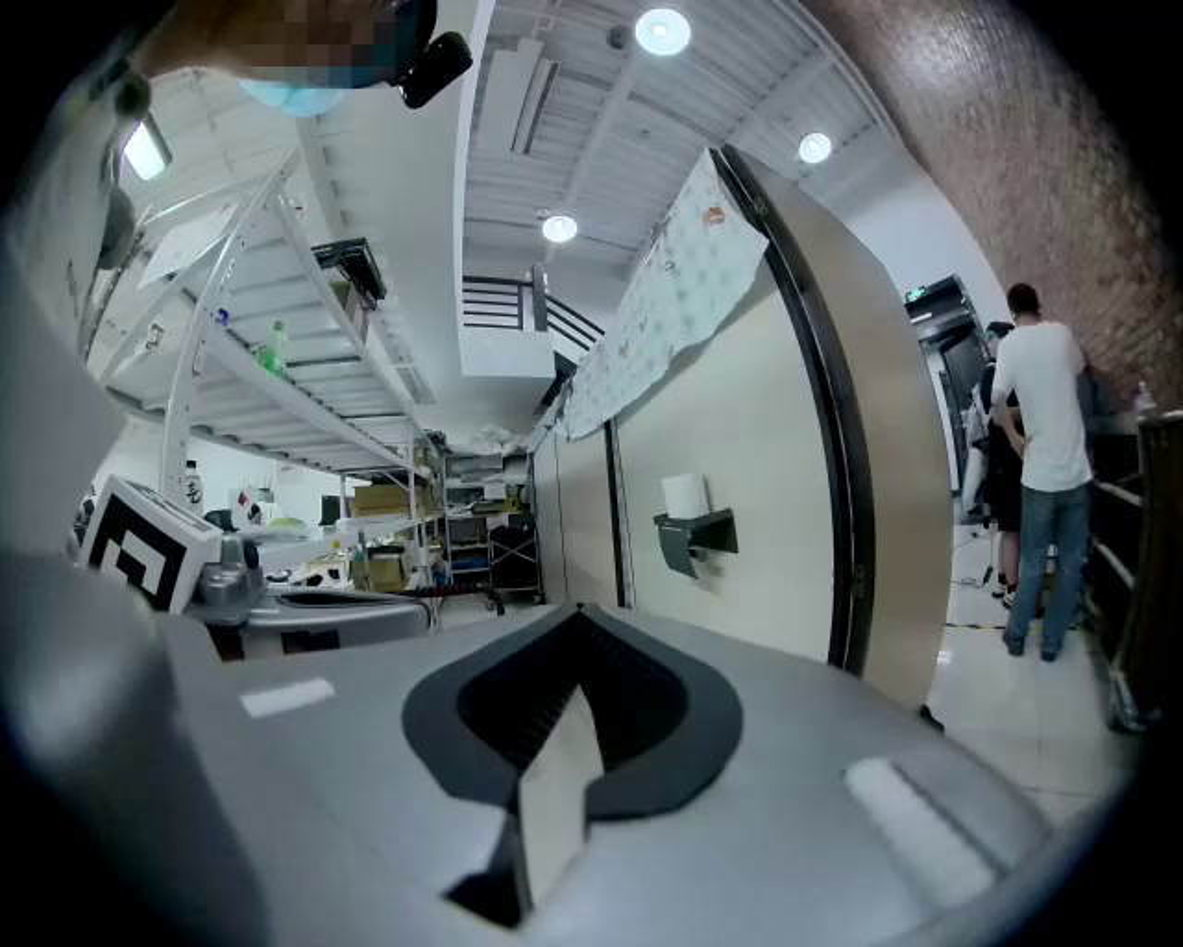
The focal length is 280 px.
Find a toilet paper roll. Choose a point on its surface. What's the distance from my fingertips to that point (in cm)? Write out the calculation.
Where the fingertips would meet: at (570, 599), depth ≈ 10.7 cm
Toilet paper roll: at (684, 494), depth ≈ 58.0 cm
Forward = object depth − fingertip depth = 58.0 − 10.7 = 47.3 cm
Right of the fingertips ≈ 21.6 cm
Down from the fingertips ≈ 0.5 cm
Straight-line distance = √(forward² + right² + down²) = √(47.3² + 21.6² + 0.5²) = 52.0 cm
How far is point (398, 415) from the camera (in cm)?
191.2
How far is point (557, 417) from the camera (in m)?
1.871
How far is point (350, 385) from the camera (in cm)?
132.2
